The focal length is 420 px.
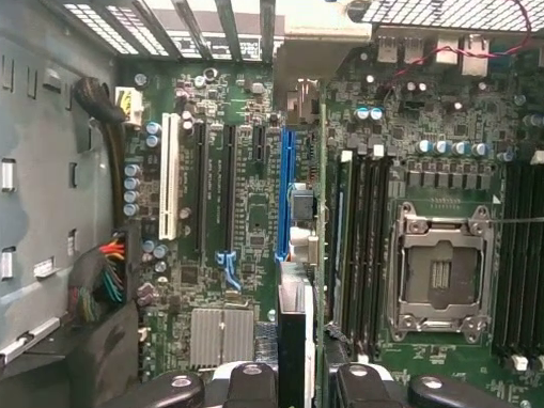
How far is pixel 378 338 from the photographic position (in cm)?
30.7

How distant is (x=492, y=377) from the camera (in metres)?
0.311

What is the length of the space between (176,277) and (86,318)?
7.8 centimetres

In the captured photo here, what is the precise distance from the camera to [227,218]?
0.984ft

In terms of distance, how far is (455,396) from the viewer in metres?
0.092

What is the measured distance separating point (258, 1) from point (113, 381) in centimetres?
22.0

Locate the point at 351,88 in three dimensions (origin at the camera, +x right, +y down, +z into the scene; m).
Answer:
(0.056, -0.082, 0.296)

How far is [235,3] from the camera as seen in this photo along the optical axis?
0.194 meters

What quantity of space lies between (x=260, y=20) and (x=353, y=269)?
177 mm

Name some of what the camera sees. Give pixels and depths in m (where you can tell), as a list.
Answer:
- gpu (292, 309)
- motherboard (246, 174): 0.300 m

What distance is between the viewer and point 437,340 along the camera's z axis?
1.013 feet

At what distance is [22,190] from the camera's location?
0.631ft

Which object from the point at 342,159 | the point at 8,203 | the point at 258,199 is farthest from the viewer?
the point at 258,199

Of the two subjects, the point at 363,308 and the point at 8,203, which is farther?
the point at 363,308

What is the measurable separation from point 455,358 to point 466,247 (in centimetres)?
8.5

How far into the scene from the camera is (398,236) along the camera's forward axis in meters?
0.291

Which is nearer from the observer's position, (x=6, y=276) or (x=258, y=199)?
(x=6, y=276)

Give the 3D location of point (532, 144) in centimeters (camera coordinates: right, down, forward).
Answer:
(18.9, -4.3, 29.9)
